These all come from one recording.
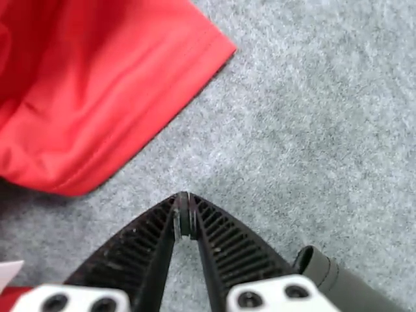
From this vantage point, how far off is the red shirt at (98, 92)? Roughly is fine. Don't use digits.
one hundred forty-four millimetres
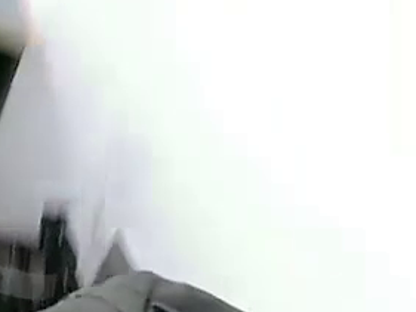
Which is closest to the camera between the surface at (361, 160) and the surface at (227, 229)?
the surface at (361, 160)
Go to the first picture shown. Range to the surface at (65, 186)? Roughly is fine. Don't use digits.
one hundred thirty millimetres
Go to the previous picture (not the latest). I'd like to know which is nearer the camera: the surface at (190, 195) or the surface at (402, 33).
the surface at (190, 195)
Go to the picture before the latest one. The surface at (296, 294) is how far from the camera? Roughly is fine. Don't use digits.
seventy-seven millimetres
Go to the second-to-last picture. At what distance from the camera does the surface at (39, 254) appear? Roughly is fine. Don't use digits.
one hundred forty-three millimetres
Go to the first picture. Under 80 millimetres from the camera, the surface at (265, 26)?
no
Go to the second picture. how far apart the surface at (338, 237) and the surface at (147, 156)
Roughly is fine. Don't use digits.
four hundred forty-five millimetres
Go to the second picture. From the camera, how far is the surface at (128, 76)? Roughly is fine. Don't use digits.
one thousand two hundred forty-eight millimetres
